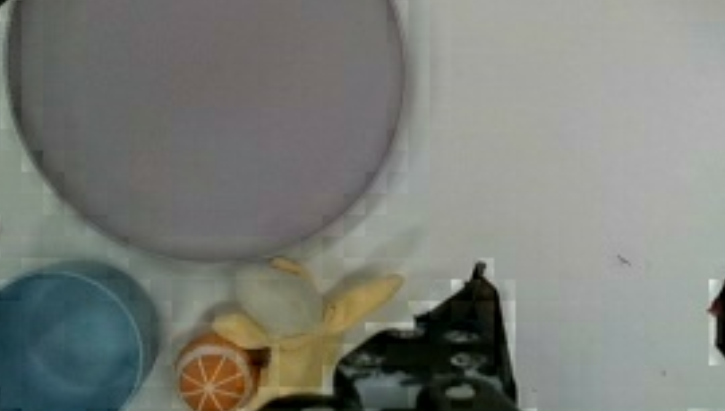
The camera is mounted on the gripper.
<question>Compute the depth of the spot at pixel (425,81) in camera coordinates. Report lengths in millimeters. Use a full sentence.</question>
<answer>Seen from the camera, the spot at pixel (425,81) lies at a depth of 531 mm.</answer>
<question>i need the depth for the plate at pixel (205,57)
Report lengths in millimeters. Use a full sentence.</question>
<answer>The camera is separated from the plate at pixel (205,57) by 539 mm.</answer>
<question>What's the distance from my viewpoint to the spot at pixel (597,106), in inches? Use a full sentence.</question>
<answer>Along the camera's viewing axis, the spot at pixel (597,106) is 20.4 in out.</answer>
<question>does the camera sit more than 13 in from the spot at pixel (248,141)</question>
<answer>Yes.</answer>
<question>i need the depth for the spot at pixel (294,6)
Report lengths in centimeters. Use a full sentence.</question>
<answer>The camera sees the spot at pixel (294,6) at a depth of 53.2 cm.</answer>
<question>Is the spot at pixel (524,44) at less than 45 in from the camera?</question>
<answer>Yes.</answer>
